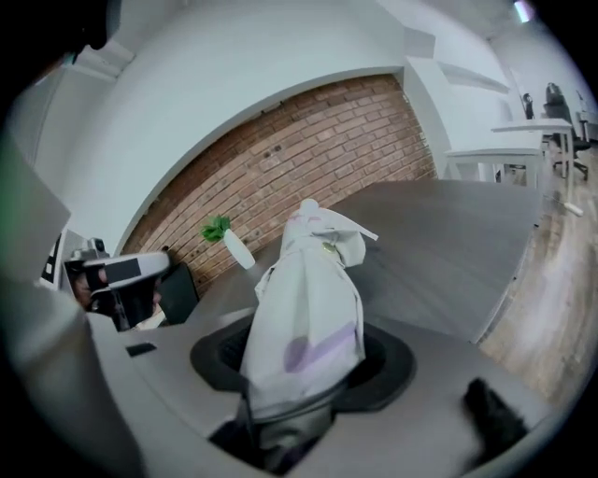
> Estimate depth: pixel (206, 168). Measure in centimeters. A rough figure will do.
About 70cm
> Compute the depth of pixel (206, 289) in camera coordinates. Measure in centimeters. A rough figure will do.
About 94cm
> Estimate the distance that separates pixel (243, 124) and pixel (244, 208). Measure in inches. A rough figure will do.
About 20in
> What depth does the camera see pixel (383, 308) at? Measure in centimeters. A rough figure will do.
About 18cm
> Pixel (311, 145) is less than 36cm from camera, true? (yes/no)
No
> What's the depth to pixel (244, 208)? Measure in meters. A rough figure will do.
About 0.80m
